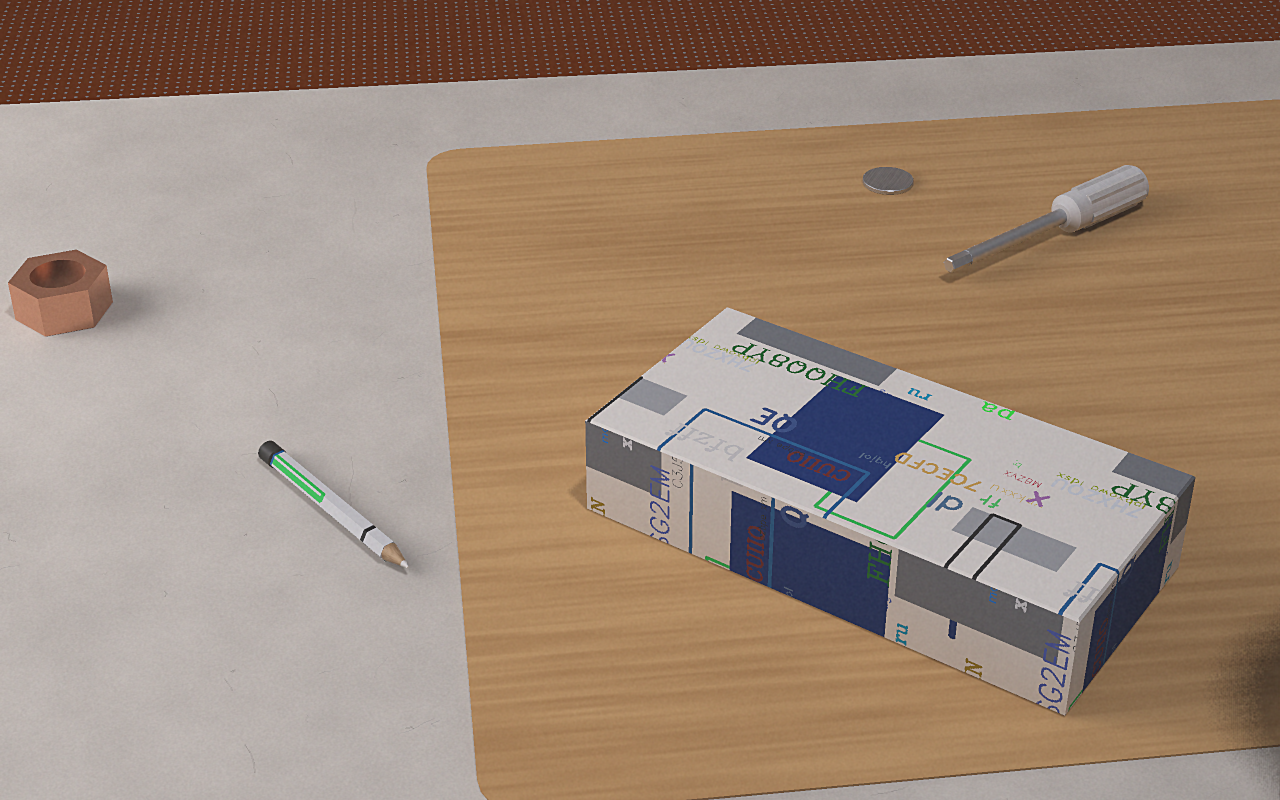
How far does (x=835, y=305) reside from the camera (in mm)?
795

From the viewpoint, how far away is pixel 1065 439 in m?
0.658

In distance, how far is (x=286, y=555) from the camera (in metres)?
0.671

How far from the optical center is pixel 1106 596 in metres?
0.601

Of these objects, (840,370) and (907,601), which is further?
(840,370)

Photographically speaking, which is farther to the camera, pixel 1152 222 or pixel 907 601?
pixel 1152 222

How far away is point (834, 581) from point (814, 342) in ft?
0.336

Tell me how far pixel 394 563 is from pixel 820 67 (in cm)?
40.7

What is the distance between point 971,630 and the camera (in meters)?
0.612

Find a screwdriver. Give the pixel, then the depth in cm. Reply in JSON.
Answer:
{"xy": [1067, 213], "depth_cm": 83.1}

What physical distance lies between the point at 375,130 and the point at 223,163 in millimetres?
70

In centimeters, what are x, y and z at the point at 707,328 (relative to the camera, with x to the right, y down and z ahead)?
(2.3, -2.5, 71.2)

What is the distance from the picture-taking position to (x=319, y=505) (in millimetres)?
687

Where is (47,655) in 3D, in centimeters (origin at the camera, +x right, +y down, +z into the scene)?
(-18.2, 7.8, 63.1)

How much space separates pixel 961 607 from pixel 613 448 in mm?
127

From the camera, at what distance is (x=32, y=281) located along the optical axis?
2.584 feet

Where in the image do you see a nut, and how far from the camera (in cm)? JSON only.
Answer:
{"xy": [60, 292], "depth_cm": 77.3}

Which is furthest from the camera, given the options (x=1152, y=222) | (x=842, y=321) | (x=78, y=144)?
(x=78, y=144)

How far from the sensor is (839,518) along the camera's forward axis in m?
0.624
